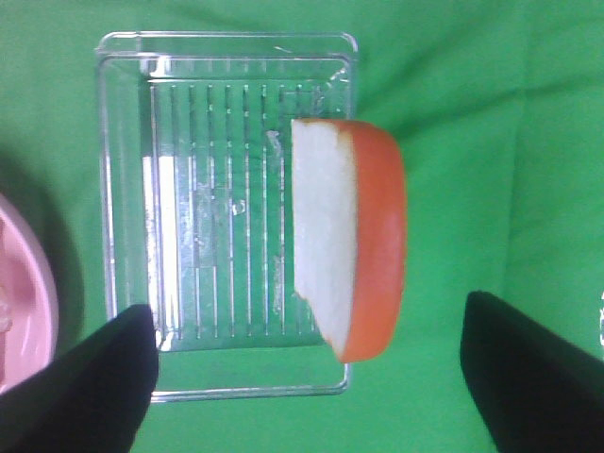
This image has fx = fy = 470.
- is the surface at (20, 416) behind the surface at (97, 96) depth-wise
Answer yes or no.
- no
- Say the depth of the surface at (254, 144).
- 0.300 m
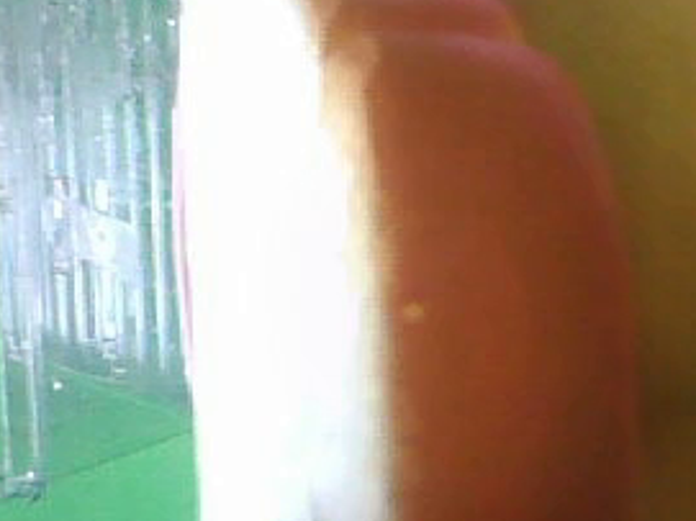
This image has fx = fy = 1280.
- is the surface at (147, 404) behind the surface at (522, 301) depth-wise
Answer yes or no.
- yes
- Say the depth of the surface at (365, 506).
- 0.089 m
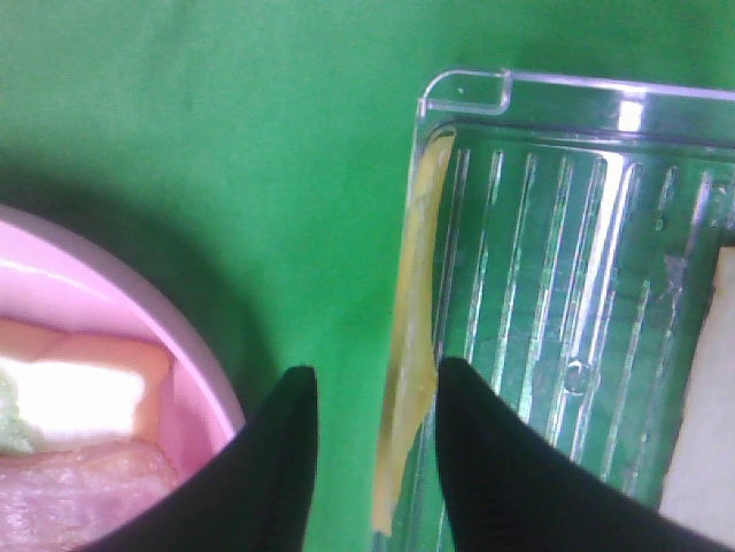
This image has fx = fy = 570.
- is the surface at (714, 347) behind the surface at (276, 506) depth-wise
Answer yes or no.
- yes
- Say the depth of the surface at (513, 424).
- 0.090 m
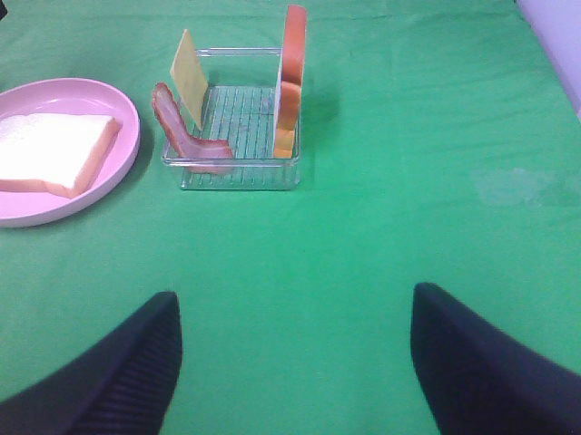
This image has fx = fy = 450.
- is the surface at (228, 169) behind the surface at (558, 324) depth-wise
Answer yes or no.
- yes
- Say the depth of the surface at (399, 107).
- 0.539 m
